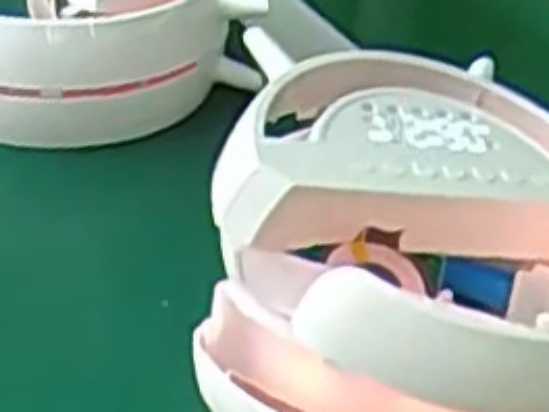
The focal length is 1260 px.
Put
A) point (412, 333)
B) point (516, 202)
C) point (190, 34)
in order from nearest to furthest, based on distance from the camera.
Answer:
point (412, 333) < point (516, 202) < point (190, 34)

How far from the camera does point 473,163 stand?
431 mm

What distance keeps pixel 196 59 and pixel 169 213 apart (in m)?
0.09

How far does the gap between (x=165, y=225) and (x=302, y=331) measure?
139 mm

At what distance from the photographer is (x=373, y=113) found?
0.42 meters

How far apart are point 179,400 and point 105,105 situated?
17.1 cm

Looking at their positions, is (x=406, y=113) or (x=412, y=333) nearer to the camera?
(x=412, y=333)

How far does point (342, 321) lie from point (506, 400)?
0.06 m

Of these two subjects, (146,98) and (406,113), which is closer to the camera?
(406,113)

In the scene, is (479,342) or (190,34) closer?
(479,342)

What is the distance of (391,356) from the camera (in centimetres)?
35.2

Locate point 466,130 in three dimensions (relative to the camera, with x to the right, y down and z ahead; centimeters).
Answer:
(6.6, -2.6, 44.3)

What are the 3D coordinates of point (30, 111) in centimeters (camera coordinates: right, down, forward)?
(-10.5, -4.1, 53.6)

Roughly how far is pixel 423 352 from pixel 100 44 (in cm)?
23.1

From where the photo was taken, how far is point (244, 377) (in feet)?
1.27

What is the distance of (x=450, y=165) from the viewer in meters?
0.42

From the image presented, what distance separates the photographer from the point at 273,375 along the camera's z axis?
14.89 inches

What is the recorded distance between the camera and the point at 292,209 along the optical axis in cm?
39.2

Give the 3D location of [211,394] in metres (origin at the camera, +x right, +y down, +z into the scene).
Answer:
(-0.020, 0.061, 0.404)

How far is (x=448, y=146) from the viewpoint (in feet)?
1.43

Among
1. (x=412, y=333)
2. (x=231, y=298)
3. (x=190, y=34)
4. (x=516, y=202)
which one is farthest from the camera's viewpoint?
(x=190, y=34)

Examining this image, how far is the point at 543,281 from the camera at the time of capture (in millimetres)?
448

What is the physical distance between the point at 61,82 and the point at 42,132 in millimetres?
30
